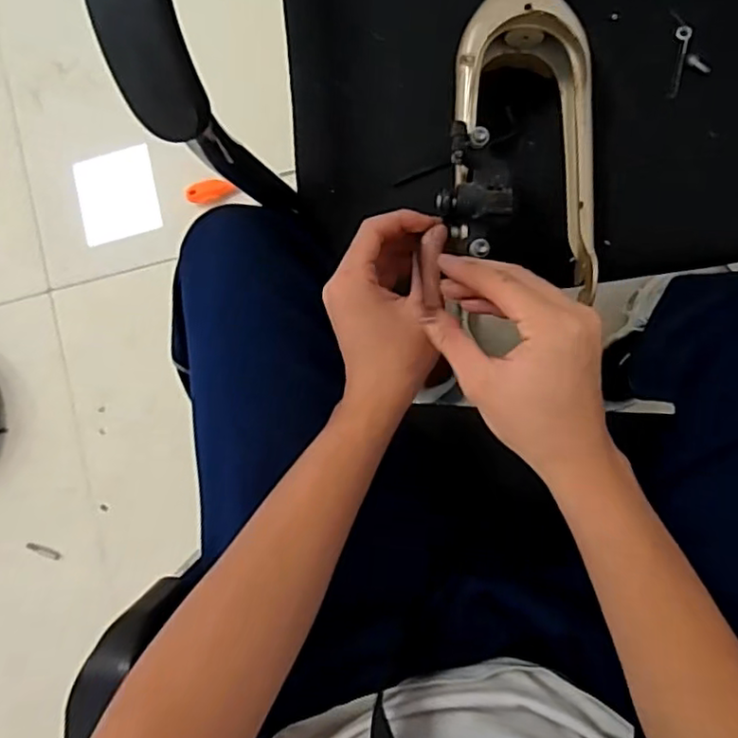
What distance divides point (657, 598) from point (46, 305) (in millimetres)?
1109

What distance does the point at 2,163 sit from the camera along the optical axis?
113.9 cm

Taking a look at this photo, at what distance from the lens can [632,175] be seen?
44.6 centimetres

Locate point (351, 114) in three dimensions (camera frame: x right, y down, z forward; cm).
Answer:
(-1.2, -21.8, 50.9)

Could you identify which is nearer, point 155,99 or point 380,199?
point 155,99

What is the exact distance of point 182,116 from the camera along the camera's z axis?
1.228ft

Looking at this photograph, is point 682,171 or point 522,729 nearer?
point 522,729

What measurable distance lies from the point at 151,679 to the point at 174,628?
0.077ft

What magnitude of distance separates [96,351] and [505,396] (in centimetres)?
98.8

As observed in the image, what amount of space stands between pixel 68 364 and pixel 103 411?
0.329 ft

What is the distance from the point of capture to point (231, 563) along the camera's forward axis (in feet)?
1.22

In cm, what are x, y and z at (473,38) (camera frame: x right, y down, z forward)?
(7.5, -23.8, 41.3)

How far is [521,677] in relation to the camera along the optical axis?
412mm

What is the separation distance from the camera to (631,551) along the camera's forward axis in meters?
0.32

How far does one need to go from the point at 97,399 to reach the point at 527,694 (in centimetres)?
95.6

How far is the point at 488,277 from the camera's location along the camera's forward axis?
1.102 feet

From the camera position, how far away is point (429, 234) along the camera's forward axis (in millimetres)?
413

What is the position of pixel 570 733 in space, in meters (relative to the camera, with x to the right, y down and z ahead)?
(0.124, 0.212, 0.394)

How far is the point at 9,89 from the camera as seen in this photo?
117.6 centimetres

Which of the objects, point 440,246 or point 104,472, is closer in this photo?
point 440,246

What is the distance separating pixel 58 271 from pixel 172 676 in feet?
3.19

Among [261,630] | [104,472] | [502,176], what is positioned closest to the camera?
[261,630]

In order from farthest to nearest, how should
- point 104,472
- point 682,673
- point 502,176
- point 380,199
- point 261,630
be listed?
point 104,472, point 380,199, point 502,176, point 261,630, point 682,673
